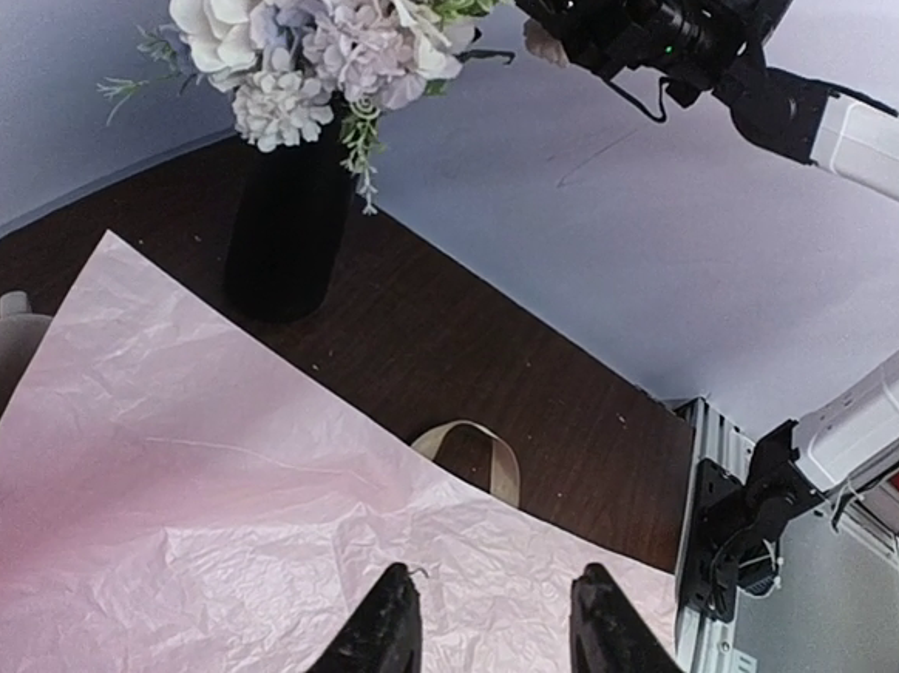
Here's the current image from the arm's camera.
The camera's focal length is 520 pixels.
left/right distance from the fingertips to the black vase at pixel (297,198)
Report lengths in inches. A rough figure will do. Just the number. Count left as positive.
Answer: 6
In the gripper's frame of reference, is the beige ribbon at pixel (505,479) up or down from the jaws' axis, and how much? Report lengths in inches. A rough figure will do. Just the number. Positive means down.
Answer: 9
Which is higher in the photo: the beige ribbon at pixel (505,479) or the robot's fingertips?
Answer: the beige ribbon at pixel (505,479)
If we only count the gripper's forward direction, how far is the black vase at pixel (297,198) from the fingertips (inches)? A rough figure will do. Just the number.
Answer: 12
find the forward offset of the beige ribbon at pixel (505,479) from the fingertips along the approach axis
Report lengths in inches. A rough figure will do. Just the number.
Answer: 11
